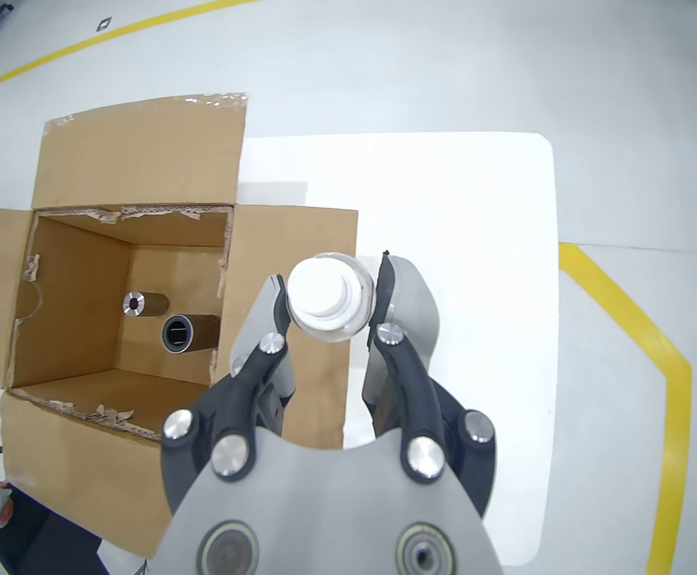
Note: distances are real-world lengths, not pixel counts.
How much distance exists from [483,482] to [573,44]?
5.995 ft

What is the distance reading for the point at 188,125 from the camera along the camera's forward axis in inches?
10.50

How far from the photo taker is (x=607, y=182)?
2.945ft

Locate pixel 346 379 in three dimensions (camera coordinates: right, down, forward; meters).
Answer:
(0.006, 0.086, 0.213)

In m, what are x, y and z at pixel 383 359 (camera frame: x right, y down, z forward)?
(0.014, 0.027, 0.083)

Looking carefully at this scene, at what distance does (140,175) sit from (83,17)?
9.142 feet

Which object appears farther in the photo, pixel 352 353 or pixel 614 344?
pixel 614 344

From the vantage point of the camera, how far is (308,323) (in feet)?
0.337

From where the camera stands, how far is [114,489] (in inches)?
9.12

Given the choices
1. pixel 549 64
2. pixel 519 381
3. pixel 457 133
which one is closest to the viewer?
pixel 519 381

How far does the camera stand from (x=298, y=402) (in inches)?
8.52

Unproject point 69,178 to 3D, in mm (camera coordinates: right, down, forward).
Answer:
(-324, -116, 291)

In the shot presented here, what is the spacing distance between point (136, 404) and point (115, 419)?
4.4 cm

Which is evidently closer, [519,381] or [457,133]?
[519,381]

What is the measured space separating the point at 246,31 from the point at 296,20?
0.911ft

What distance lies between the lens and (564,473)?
73.6 centimetres

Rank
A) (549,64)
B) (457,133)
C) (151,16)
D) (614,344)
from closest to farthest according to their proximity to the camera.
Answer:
(457,133) → (614,344) → (549,64) → (151,16)

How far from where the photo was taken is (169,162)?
26.7 centimetres

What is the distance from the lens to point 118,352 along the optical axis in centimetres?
42.5

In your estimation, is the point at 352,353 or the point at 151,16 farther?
the point at 151,16

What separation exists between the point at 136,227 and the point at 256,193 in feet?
0.593

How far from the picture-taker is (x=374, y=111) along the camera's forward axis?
44.32 inches

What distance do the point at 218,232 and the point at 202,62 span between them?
1587mm
